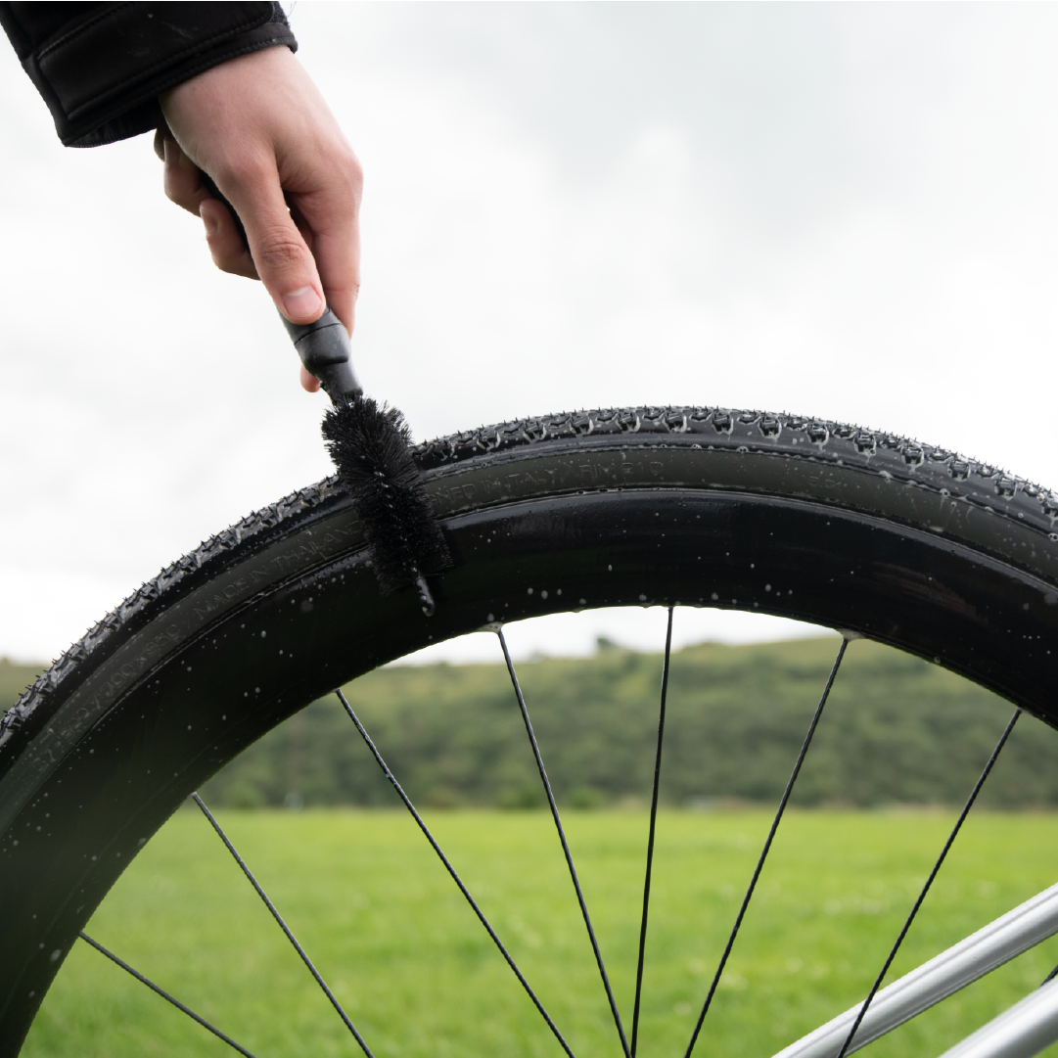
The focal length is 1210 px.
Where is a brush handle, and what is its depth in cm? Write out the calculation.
Pixel: (314, 336)
Opposite edges: (205, 172), (352, 396)
Apparent span = sqrt((352 - 205)^2 + (396 - 172)^2) = 268 px
True span ≈ 11.0 cm
Depth = focal length * true span / apparent span = 1210 * 11.0 / 268 = 49.7 cm
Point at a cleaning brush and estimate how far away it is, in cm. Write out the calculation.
Pixel: (368, 455)
Opposite edges: (207, 172), (435, 608)
Apparent span = sqrt((435 - 207)^2 + (608 - 172)^2) = 492 px
True span ≈ 19.9 cm
Depth = focal length * true span / apparent span = 1210 * 19.9 / 492 = 48.9 cm
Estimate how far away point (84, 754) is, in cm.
50.2
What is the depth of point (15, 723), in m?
0.51
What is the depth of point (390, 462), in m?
0.49
